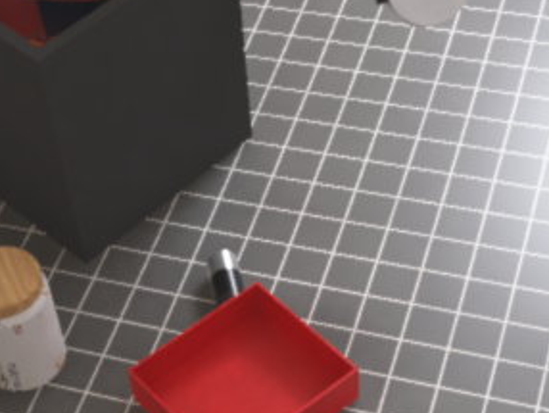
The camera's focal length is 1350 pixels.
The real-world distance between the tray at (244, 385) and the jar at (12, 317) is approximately 18.5 cm.
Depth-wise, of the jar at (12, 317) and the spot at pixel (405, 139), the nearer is the jar at (12, 317).
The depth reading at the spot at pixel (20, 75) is 99.7 cm.
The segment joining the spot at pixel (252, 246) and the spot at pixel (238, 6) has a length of 19.6 cm.
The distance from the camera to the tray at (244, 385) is 102.4 cm.
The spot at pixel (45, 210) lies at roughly 111.7 cm from the camera.
